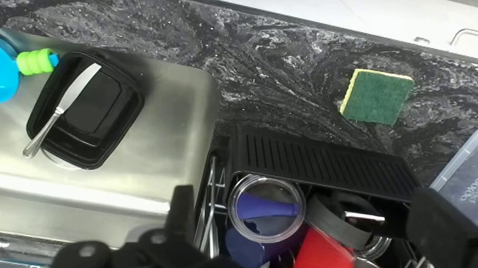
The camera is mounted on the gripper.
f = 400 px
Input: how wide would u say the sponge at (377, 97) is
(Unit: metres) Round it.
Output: Probably around 0.09 m.
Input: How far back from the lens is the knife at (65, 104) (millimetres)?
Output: I'd estimate 716 mm.
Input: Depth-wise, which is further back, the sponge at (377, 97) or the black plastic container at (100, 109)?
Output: Probably the black plastic container.
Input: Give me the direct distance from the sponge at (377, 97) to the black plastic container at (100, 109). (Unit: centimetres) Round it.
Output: Roughly 48 cm.
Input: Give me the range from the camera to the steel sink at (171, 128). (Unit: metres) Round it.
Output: Maybe 0.77 m.
